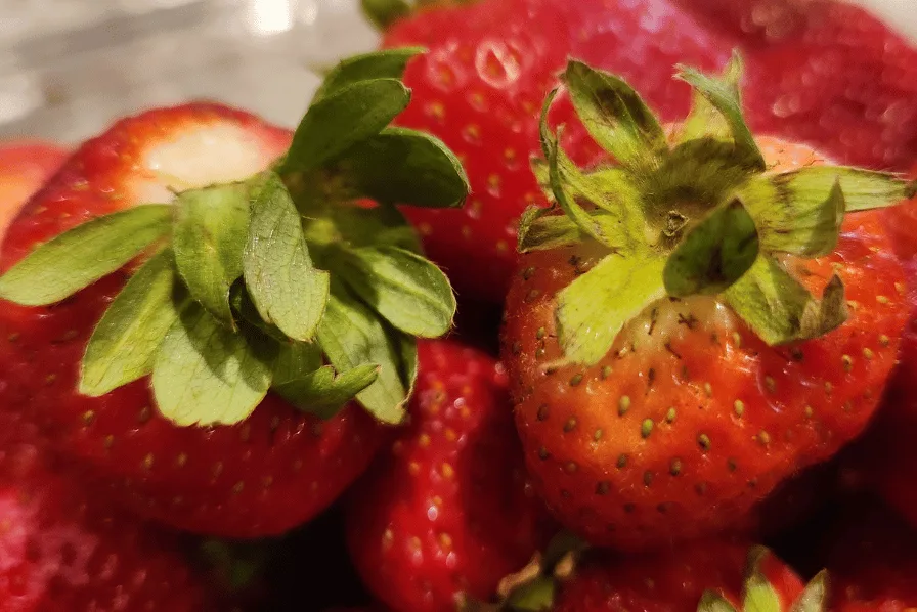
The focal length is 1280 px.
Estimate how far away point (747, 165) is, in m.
0.116
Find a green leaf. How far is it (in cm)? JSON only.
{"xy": [281, 266], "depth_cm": 11.7}
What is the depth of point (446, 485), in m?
0.140
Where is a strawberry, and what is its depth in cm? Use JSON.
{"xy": [695, 316], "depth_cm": 11.6}
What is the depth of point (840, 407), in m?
0.122
